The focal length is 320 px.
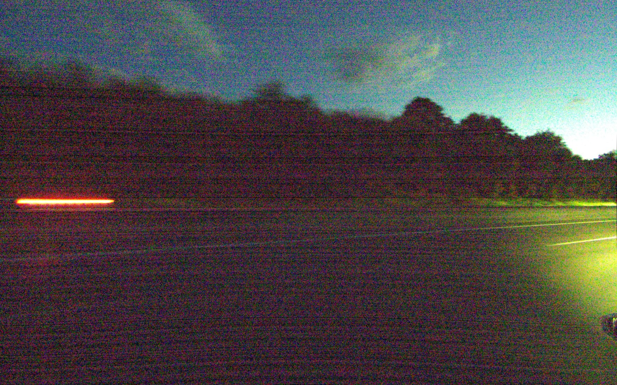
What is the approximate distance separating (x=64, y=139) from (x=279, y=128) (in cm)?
1958

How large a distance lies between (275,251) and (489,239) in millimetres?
7564

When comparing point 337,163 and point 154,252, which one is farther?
point 337,163

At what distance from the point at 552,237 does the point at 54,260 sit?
15358 mm

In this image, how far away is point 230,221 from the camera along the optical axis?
981cm

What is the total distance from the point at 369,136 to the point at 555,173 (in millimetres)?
49761

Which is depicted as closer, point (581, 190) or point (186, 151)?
point (186, 151)

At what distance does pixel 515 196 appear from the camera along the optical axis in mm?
59204

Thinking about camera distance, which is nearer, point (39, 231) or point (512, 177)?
point (39, 231)

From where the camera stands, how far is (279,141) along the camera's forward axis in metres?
33.5

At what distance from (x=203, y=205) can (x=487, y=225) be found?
76.5ft

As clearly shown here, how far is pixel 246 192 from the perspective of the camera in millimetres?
33781

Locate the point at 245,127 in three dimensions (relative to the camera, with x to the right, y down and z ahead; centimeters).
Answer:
(-646, -637, 3111)

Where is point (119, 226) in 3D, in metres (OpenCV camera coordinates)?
(-5.04, 0.81, 8.34)

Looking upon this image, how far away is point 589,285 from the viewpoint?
219 inches

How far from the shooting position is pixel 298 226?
432 inches

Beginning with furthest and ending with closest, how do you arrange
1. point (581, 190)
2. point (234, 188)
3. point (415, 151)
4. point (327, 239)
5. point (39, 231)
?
point (581, 190) → point (415, 151) → point (234, 188) → point (327, 239) → point (39, 231)

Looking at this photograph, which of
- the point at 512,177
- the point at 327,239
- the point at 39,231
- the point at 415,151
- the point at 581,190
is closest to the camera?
the point at 39,231

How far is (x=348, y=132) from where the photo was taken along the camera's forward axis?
3775 cm

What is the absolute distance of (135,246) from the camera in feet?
26.8

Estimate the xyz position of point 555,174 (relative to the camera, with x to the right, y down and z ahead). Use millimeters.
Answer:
(49731, -3916, 64307)

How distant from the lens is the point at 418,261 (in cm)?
697

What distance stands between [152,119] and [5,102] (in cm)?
957
